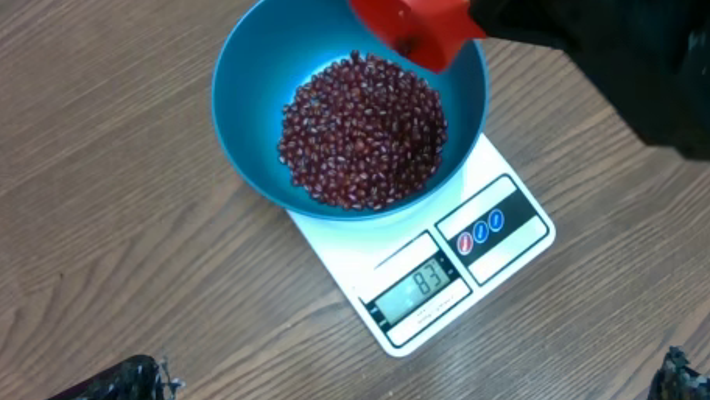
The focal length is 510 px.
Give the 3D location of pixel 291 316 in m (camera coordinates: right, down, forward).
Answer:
(-0.044, 0.085, 0.374)

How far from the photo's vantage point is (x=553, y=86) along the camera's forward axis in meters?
0.403

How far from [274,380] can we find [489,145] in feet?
0.756

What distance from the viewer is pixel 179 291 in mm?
388

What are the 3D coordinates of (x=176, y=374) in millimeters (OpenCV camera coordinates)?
(-125, 124, 372)

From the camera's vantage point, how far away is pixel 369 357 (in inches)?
14.18

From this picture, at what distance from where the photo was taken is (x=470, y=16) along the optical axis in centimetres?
18.5

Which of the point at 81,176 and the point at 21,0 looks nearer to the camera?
the point at 81,176

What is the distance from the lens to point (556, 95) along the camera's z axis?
400 millimetres

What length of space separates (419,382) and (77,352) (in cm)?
24.7

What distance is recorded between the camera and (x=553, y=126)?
0.393 meters

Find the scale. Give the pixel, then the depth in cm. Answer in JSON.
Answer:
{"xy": [442, 276], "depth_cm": 35.4}

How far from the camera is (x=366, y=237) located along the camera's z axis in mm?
363

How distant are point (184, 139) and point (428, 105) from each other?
0.655 feet

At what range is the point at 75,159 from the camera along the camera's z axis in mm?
428

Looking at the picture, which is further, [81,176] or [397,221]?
[81,176]

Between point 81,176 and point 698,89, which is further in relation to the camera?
point 81,176

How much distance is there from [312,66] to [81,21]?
0.750 ft
